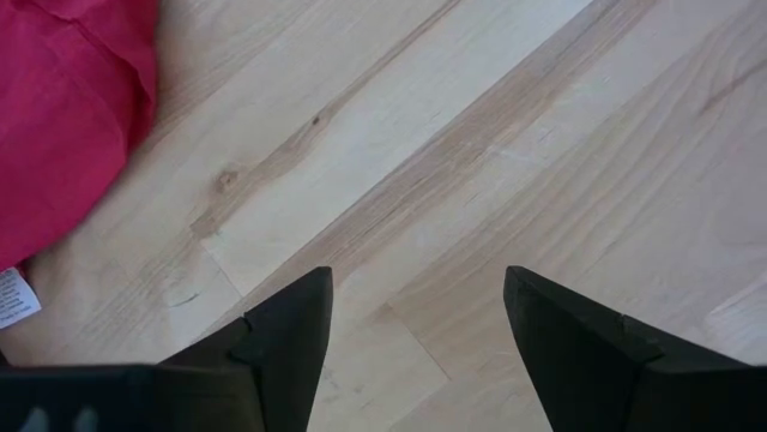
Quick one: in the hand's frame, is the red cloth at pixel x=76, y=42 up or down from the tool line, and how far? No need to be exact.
up by 72 mm
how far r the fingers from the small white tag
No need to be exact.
approximately 238 mm
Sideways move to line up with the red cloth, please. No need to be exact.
left by 155 mm
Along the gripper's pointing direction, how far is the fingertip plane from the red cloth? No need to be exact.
approximately 99 mm
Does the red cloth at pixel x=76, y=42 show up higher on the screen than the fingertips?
yes
